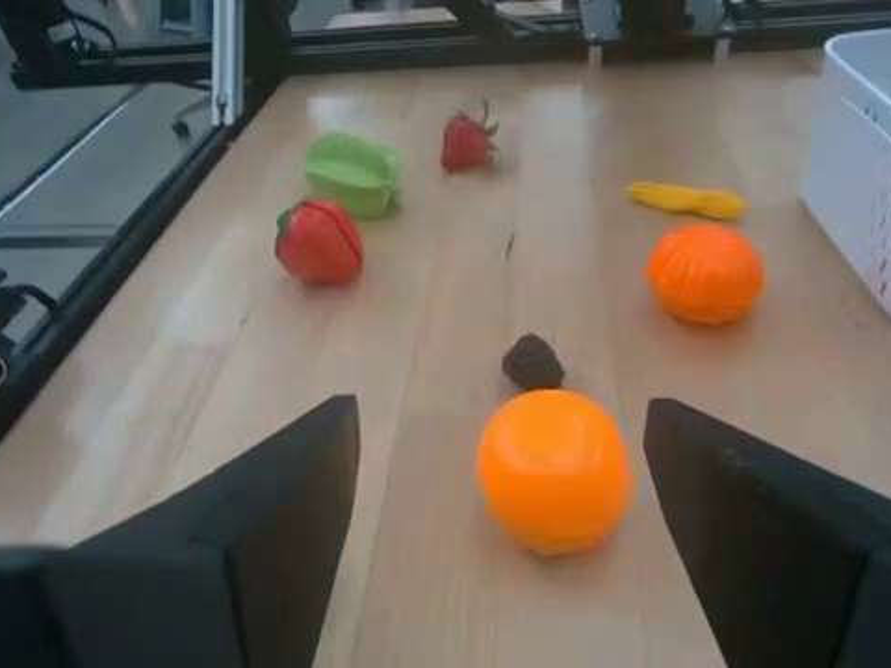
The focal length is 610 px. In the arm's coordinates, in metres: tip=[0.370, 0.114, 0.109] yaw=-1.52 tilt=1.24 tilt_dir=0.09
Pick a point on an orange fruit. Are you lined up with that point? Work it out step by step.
Orange fruit: pixel (552, 457)
Where the gripper would land if it went straight down: below the image
Gap right in the image ≈ 0.012 m
Gap up in the image ≈ 0.047 m
Image right, in the arm's axes = (cos(yaw), sin(yaw)) = (cos(-1.52), sin(-1.52)) = (0.051, -0.999)
Image up, in the arm's axes = (-sin(yaw), cos(yaw)) = (0.999, 0.051)
Move = gap right × image right + gap up × image up = 0.012 × (0.051, -0.999) + 0.047 × (0.999, 0.051) = (0.048, -0.010) m
New position = tip + move = (0.370, 0.114) + (0.048, -0.010) = (0.418, 0.104) m
Distance to move = √(0.048² + (-0.010)²) = 0.049 m
Lined up (within 0.02 m)? 0.049 ≥ 0.02, so no
